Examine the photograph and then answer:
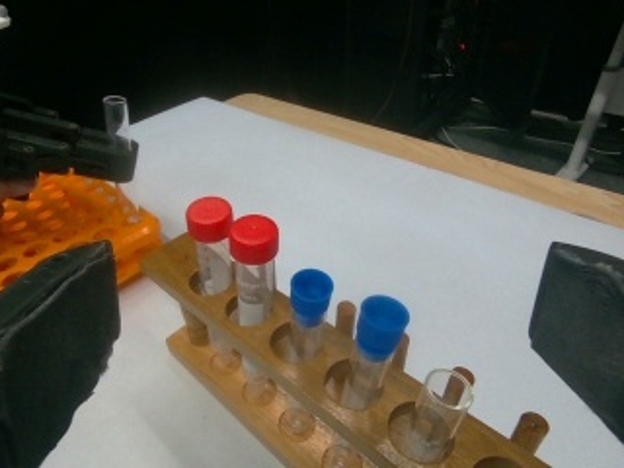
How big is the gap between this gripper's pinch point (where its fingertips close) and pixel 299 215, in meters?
0.298

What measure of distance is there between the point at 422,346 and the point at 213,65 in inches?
55.77

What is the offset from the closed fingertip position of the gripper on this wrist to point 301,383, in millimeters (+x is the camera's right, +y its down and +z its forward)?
(-5, 53, 55)

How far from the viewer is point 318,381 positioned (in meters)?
0.168

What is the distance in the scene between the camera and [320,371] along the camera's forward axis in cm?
17.2

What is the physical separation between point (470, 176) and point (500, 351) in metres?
0.264

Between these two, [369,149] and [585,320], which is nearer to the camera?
[585,320]

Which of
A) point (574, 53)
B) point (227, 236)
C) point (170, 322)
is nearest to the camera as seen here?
point (227, 236)

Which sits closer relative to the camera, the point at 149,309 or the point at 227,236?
the point at 227,236

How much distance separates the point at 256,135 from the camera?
0.555 m

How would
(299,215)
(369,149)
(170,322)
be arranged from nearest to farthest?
1. (170,322)
2. (299,215)
3. (369,149)

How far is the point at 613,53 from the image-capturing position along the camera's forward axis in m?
1.385

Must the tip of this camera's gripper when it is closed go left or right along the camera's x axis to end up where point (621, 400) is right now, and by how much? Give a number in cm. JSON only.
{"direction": "right", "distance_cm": 5.0}

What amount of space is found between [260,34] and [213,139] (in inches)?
50.45

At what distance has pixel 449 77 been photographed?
1.894 m

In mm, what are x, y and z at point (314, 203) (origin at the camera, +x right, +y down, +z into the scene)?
(2, -30, 423)

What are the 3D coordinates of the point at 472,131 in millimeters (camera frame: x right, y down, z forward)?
(737, -473, 2010)

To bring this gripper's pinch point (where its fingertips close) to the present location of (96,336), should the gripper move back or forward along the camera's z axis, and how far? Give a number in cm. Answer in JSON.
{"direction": "back", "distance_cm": 3.8}

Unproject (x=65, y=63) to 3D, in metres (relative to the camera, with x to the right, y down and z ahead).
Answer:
(-0.605, -0.419, 0.989)

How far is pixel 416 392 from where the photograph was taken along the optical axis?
16.5 cm

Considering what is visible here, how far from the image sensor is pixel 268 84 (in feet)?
5.695

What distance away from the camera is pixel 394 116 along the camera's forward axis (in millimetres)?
1684

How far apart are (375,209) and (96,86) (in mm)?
989

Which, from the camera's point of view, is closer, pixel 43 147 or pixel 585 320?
pixel 585 320

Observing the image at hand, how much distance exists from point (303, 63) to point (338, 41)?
0.177m

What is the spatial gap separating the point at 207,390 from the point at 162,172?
0.996ft

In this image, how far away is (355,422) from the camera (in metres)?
0.156
